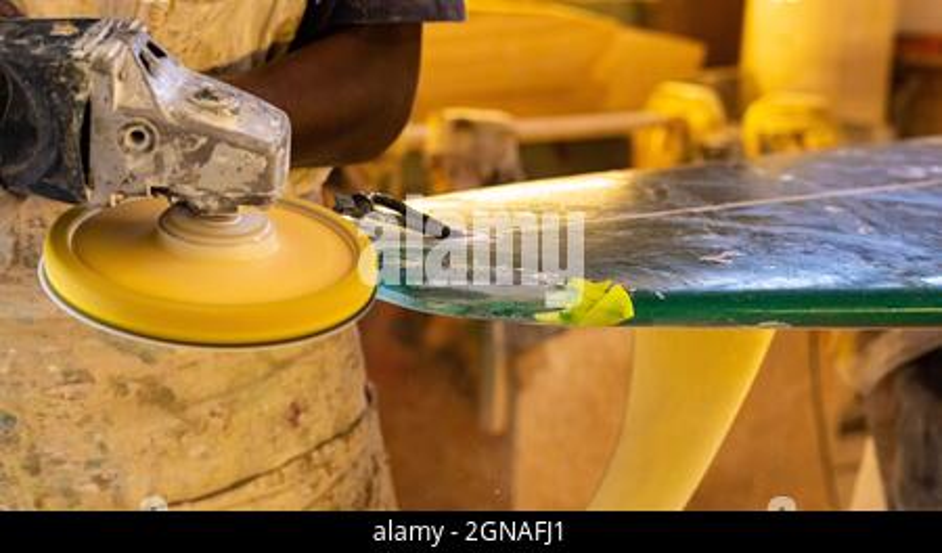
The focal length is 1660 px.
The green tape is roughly 0.028 m across.
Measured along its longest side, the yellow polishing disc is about 0.198 m.
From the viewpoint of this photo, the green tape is 1.060 m away.
